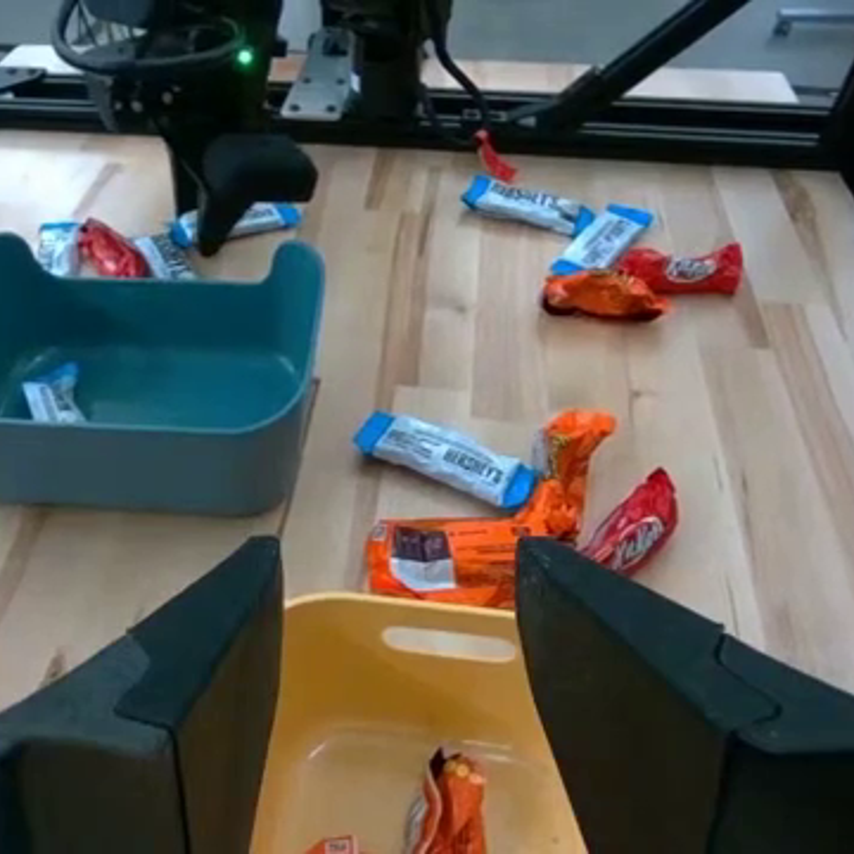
[request] Say how the jaws should travel, in their own frame, to arrive at the yellow basket near (406, 686). (Unit: cm) Positive means right and down and forward.
[reply] [1.8, 13.2, 14.2]
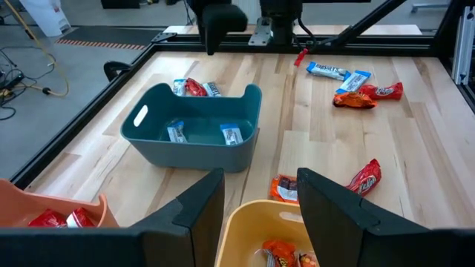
[request] Say how the jaws should travel, in their own frame, to arrive at the orange basket near (24, 205). (Unit: cm) Use signs: + is right and down and forward.
[reply] [-31.1, 14.9, 18.1]
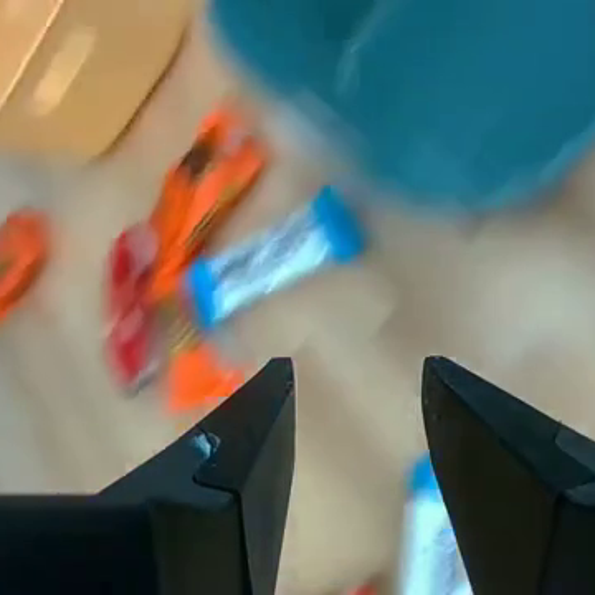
[request] Say how the jaws should travel, in their own frame, to arrive at the teal basket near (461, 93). (Unit: cm) Positive means right and down and forward.
[reply] [4.7, -5.5, 14.0]
